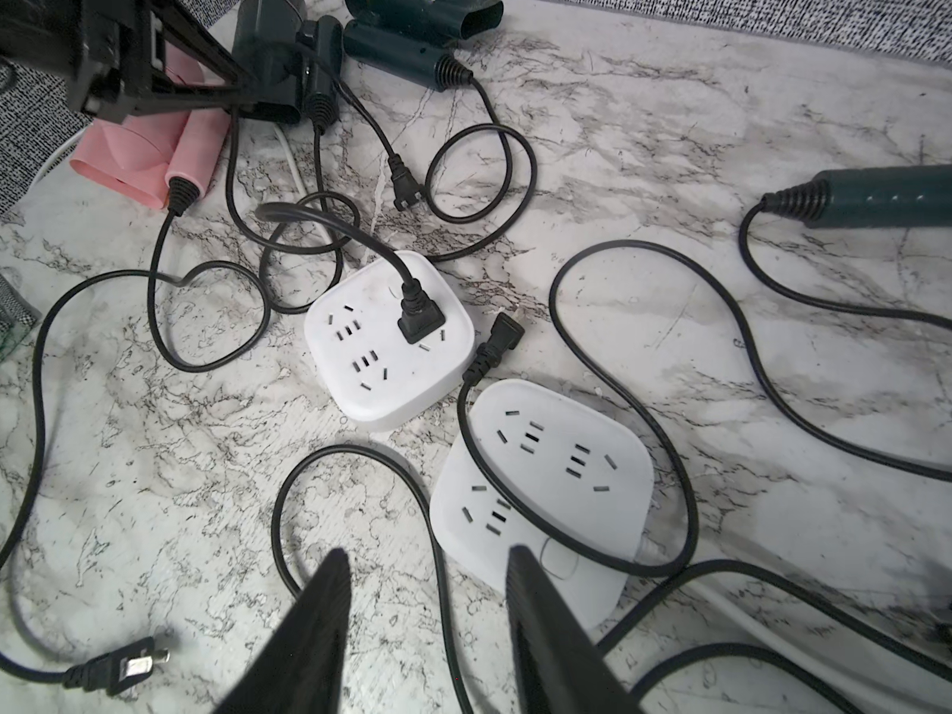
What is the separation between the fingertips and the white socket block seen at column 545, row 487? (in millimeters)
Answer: My estimate: 126 mm.
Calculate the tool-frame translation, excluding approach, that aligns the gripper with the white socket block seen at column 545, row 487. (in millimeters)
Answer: Move 58 mm to the right and 64 mm down.
